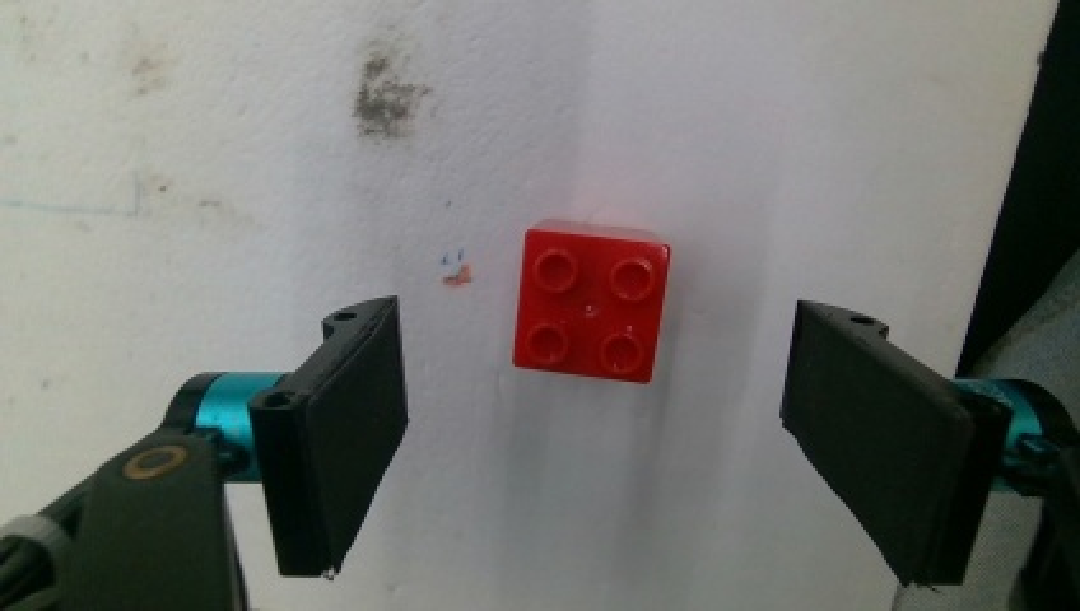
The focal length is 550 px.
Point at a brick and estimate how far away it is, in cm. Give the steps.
Location: (587, 304)
Edge pixels: (520, 291), (661, 310)
Size in the image = sqrt((661 - 520)^2 + (310 - 291)^2) = 142 px
Actual size: about 3.1 cm
Distance = focal length * actual size / size in the image = 550 * 3.1 / 142 = 12.0 cm
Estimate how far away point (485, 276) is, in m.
0.158
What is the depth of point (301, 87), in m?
0.155
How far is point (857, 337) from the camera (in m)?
0.083
